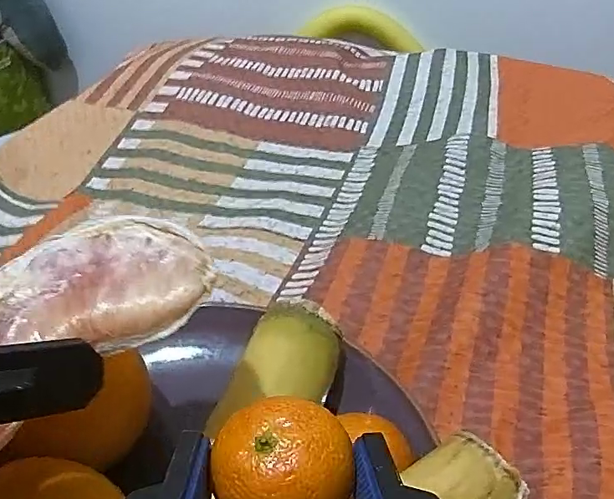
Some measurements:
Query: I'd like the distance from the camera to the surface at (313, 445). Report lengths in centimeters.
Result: 10.3 cm
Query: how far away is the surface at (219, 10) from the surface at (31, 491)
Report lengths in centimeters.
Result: 132.6 cm
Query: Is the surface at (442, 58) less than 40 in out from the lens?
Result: yep
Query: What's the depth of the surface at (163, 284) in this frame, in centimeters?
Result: 13.2 cm
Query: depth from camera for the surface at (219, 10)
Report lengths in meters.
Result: 1.241 m
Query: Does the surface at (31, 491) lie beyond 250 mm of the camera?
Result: nope
